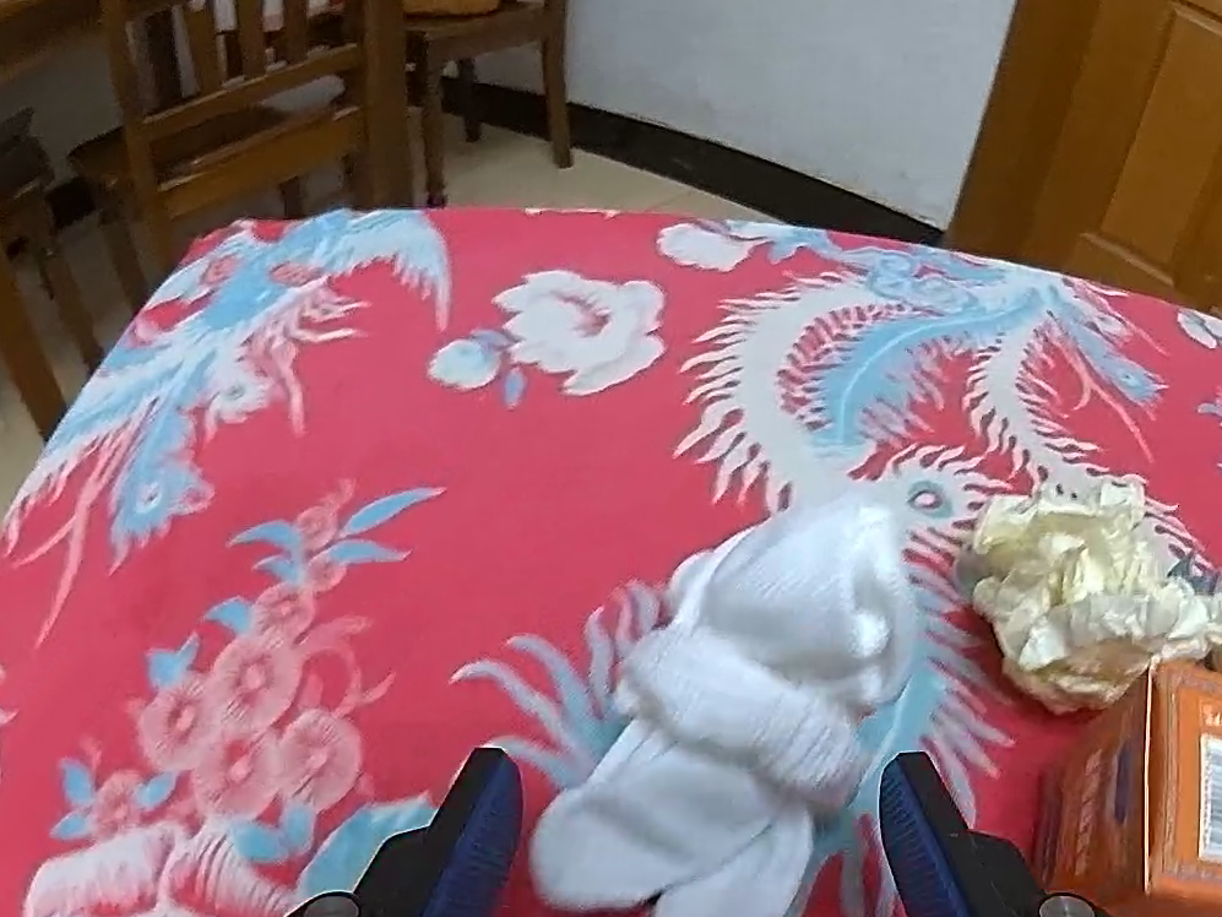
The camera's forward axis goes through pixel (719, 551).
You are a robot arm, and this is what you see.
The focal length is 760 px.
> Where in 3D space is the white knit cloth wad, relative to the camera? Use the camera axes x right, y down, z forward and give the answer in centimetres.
(1.3, 0.8, 11.3)
